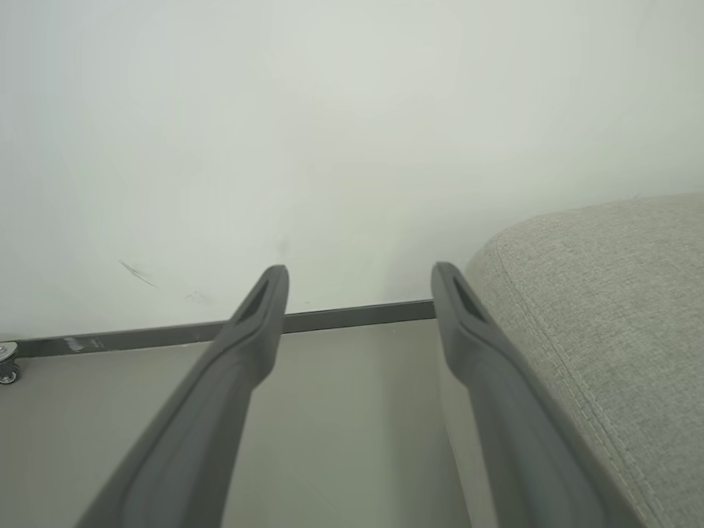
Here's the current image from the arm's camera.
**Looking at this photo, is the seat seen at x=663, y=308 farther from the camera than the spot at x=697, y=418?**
yes

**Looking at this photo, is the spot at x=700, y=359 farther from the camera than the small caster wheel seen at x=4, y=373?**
no

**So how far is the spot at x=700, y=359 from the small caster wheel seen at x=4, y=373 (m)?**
about 0.951 meters

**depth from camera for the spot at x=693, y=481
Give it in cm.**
about 13.6 centimeters

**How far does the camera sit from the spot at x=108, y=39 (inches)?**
about 15.7 inches

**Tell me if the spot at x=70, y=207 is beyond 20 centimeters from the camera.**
yes

